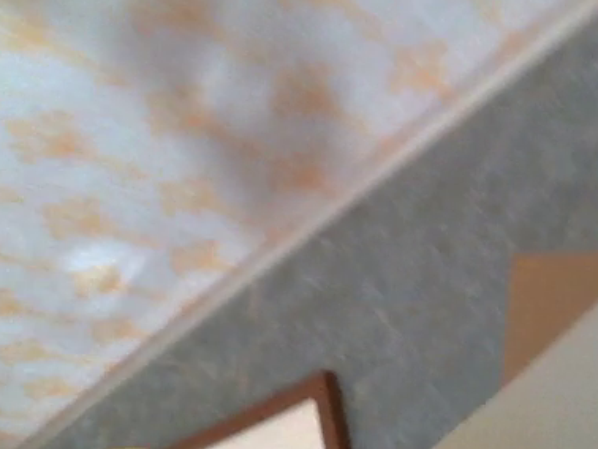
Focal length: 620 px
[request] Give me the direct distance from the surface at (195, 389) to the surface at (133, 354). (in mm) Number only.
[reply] 128
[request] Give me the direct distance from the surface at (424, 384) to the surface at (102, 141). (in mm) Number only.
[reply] 301
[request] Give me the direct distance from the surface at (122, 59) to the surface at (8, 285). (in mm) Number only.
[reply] 272
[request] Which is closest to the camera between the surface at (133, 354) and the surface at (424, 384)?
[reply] surface at (424, 384)
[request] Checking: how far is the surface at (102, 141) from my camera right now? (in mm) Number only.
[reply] 487
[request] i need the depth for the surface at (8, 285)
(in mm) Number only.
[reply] 595
